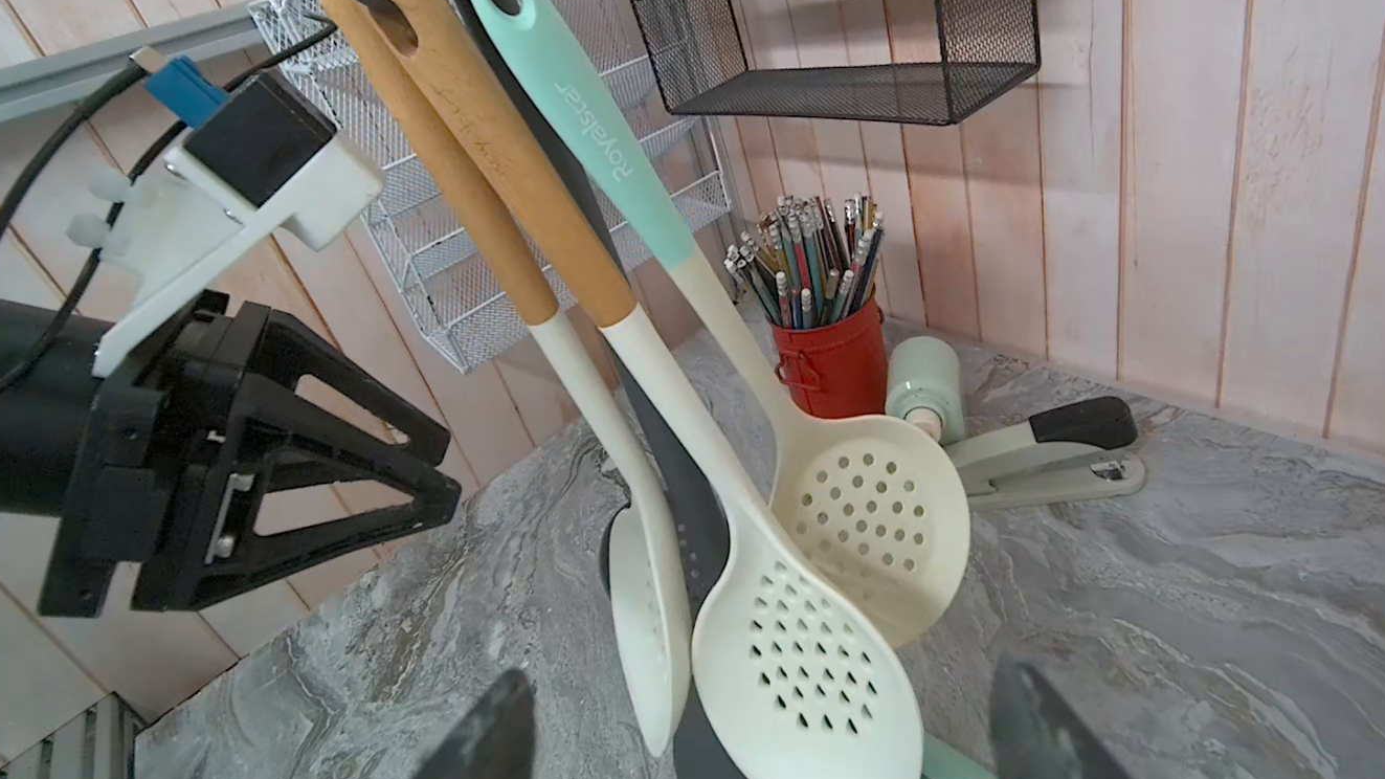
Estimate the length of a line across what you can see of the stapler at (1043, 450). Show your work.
Physical size ≈ 6.4 cm
Edges: (1035, 414), (1055, 502)
Size in the image = sqrt((1055 - 1035)^2 + (502 - 414)^2) = 90 px
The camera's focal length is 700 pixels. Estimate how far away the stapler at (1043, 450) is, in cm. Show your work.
Depth = focal length * physical size / size in the image = 700 * 6.4 / 90 = 49.8 cm
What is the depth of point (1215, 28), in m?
0.458
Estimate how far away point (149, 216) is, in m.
0.210
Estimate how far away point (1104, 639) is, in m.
0.417
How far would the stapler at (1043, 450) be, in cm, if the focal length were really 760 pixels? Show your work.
Depth = focal length * physical size / size in the image = 760 * 6.4 / 90 = 54.0 cm
